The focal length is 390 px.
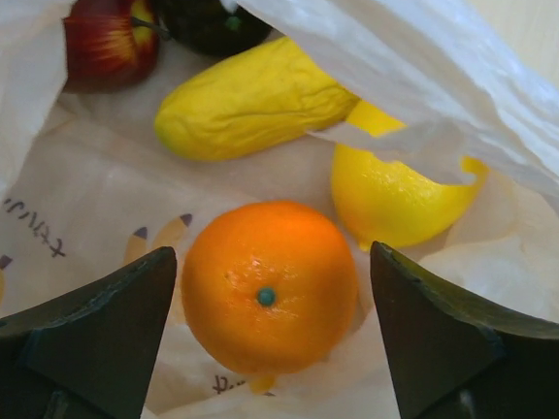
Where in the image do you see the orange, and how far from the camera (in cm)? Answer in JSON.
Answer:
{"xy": [269, 284], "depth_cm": 12.6}

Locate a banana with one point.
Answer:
(249, 101)

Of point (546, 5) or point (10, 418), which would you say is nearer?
point (10, 418)

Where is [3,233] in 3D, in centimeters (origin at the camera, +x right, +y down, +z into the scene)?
(-13.5, 1.2, 18.7)

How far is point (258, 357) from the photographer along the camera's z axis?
0.419 ft

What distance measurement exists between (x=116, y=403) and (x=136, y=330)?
2.0 cm

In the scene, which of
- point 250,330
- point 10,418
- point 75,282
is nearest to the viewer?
point 10,418

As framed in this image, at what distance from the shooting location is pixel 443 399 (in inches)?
3.27

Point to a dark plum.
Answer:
[207, 19]

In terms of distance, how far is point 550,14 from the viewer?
0.213m

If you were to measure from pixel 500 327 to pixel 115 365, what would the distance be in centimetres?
9.0

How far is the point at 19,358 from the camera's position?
2.53 inches

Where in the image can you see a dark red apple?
[110, 33]

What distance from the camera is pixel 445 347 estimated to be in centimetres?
8.1

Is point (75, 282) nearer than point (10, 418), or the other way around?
point (10, 418)

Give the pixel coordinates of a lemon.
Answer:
(400, 188)

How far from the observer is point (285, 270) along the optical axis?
12.7 centimetres

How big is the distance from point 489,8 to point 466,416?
225 millimetres

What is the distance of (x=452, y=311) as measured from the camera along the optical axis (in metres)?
0.082

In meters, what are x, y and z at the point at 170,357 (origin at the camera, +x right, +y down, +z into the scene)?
(-0.052, 0.069, 0.181)

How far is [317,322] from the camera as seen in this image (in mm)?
129

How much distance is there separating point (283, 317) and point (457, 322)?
61 millimetres
